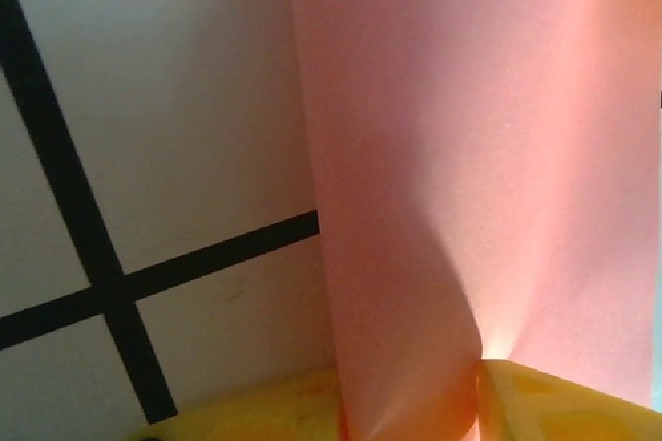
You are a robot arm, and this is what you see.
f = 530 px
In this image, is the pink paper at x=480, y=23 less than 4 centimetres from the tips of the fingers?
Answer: no
